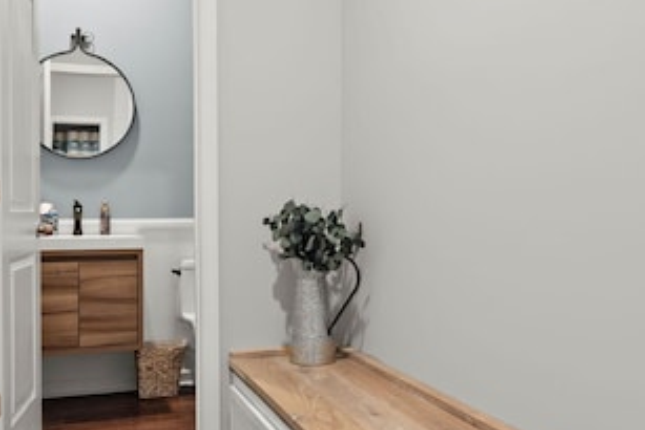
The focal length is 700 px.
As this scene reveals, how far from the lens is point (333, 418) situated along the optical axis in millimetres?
1829

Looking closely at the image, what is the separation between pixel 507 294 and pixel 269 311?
1179 mm

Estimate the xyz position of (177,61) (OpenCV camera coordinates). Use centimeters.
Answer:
(-87, -93, 427)

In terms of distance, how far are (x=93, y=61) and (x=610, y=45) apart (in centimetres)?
339

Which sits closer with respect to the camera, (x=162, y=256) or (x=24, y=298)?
(x=24, y=298)

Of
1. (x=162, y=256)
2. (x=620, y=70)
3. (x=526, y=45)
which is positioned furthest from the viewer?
(x=162, y=256)

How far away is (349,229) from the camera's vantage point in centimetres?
264

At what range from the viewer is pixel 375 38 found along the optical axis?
244 cm

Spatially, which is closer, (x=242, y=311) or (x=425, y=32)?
(x=425, y=32)

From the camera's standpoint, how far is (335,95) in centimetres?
273

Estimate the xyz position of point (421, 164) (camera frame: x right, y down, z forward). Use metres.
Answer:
(0.30, -0.15, 2.13)

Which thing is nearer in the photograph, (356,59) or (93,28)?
(356,59)

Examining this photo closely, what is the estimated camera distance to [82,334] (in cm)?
355

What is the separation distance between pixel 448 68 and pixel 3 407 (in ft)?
6.21

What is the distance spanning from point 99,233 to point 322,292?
1985mm

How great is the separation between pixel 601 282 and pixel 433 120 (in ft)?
2.65

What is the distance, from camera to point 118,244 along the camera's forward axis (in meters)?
3.62

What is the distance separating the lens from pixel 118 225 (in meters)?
4.09

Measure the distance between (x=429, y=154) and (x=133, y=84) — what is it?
2.62 m

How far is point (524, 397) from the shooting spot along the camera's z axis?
1.63 m

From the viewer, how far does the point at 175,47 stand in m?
4.25

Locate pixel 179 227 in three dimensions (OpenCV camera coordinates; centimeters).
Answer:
(-83, 7, 409)

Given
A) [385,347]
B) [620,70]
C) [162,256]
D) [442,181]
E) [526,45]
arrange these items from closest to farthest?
[620,70] → [526,45] → [442,181] → [385,347] → [162,256]
